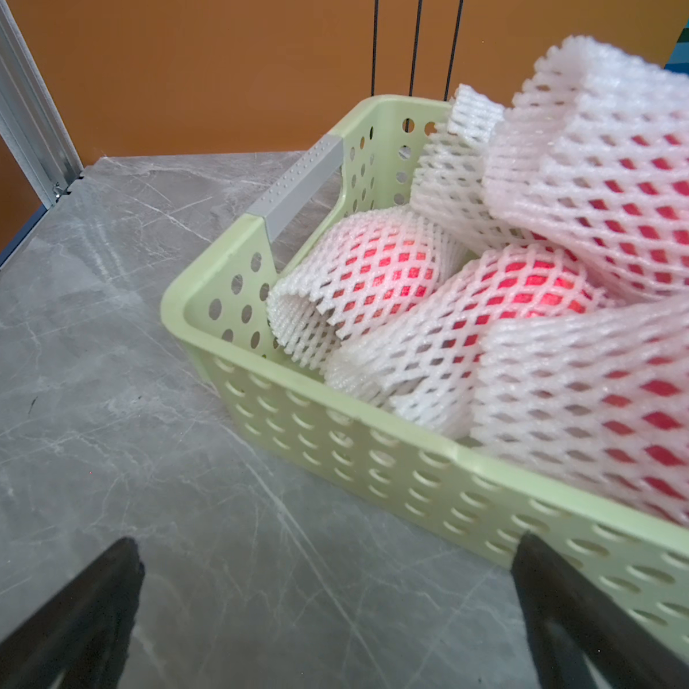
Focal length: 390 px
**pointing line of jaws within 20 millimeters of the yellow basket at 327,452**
Yes

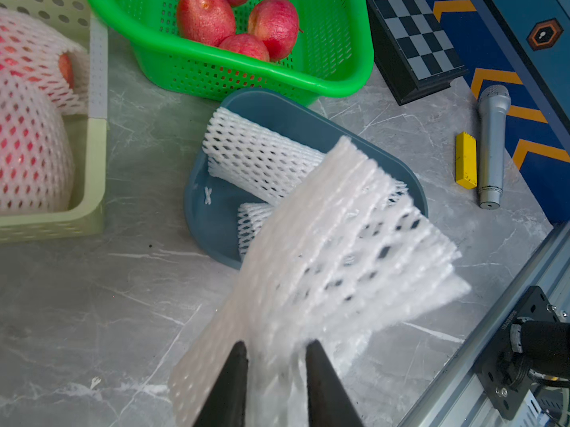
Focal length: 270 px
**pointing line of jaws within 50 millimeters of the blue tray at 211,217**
No

